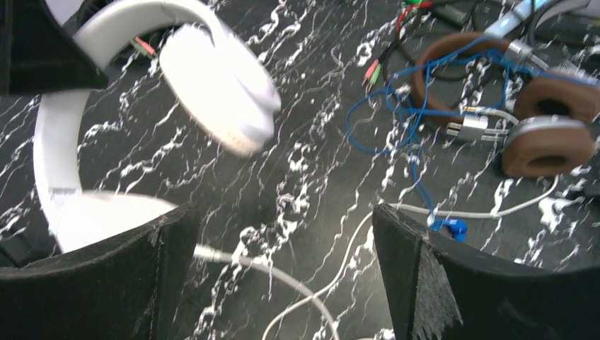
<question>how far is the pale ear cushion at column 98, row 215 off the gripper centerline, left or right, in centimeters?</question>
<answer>left: 12.9 centimeters</answer>
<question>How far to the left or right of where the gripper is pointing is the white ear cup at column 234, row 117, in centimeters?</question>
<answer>left: 3.1 centimeters</answer>
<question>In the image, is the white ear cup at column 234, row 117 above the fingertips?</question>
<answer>yes</answer>
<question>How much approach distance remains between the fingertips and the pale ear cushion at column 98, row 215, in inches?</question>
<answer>1.2 inches</answer>
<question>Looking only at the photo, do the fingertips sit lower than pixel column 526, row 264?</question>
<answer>no</answer>
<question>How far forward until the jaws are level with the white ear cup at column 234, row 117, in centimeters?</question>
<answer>6.2 centimeters</answer>
